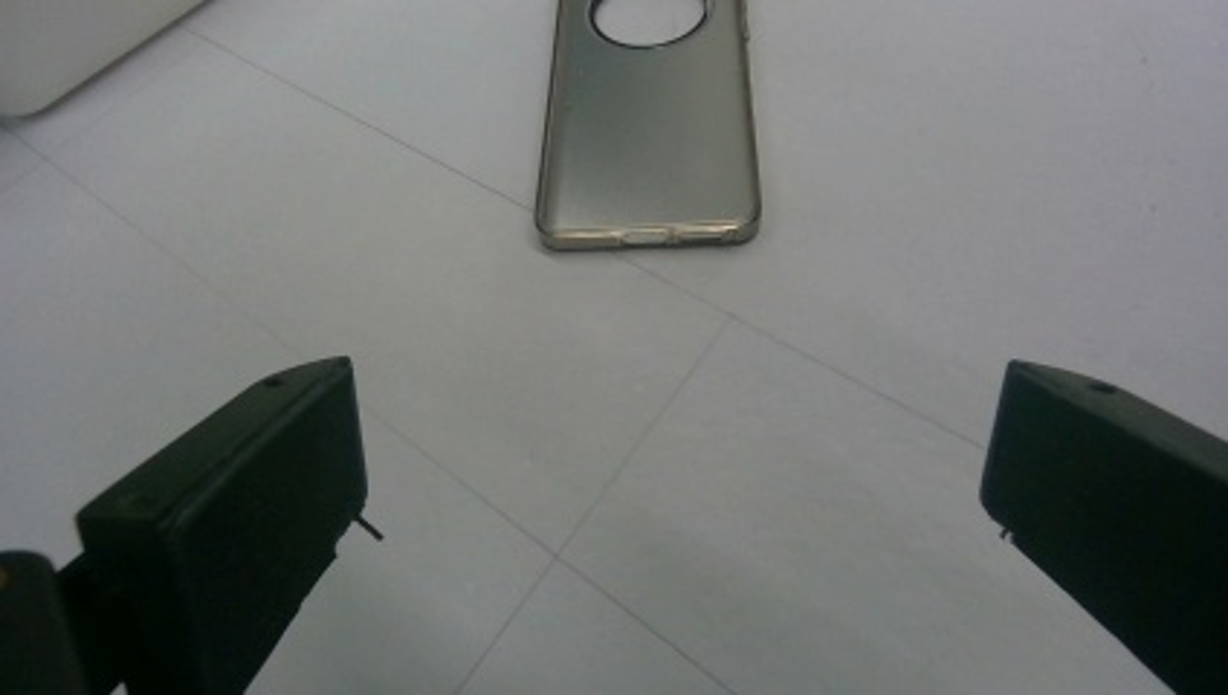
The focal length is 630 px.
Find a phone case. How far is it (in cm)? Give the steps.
Position in the image: (650, 160)
Edge pixels: (548, 124), (751, 124)
Size in the image = 751 - 548 = 203 px
True size: about 7.9 cm
Depth = focal length * true size / size in the image = 630 * 7.9 / 203 = 24.5 cm
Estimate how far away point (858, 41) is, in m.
0.258
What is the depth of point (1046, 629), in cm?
15.6
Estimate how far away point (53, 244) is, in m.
0.261
